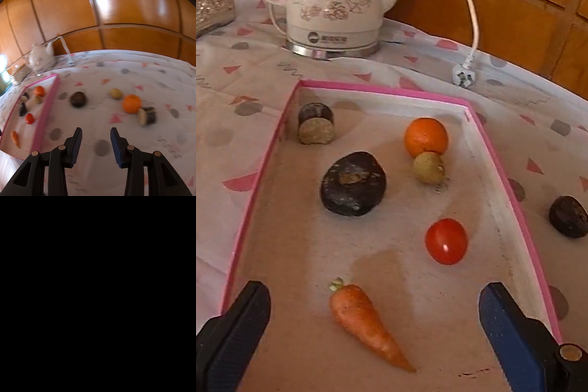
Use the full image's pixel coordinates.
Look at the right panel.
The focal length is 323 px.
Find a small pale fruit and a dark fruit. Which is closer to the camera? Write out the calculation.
Small pale fruit: pixel (429, 166), depth ≈ 25.5 cm
Dark fruit: pixel (353, 183), depth ≈ 22.0 cm
Depths: 22.0 < 25.5
Closer: dark fruit
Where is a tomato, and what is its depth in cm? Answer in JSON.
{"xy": [445, 242], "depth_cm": 20.2}
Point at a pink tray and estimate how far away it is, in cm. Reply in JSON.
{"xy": [494, 199], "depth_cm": 25.9}
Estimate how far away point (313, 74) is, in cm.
38.9
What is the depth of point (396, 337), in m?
0.175
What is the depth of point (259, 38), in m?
0.468
